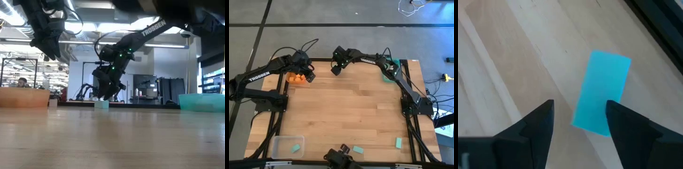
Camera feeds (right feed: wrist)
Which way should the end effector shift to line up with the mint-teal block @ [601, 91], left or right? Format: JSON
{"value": "right"}

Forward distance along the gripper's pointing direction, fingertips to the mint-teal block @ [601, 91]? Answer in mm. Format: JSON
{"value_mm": 18}

